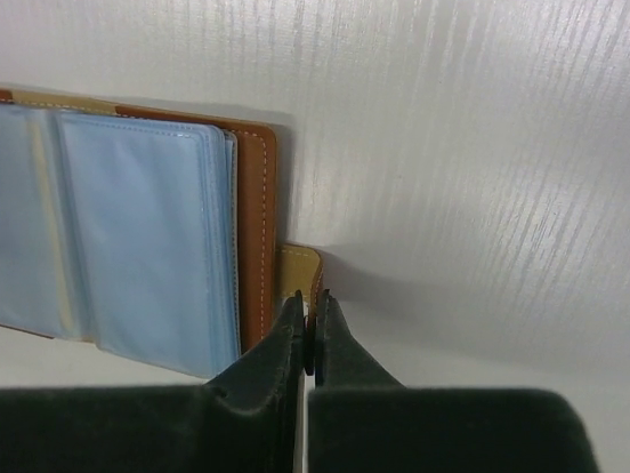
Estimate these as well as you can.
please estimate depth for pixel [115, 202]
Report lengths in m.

0.161 m

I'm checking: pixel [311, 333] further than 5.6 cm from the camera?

yes

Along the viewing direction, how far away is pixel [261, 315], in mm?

164 mm

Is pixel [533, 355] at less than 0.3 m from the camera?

yes

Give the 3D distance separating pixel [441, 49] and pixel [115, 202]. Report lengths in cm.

11.9 cm

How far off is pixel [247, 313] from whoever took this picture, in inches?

6.5 in

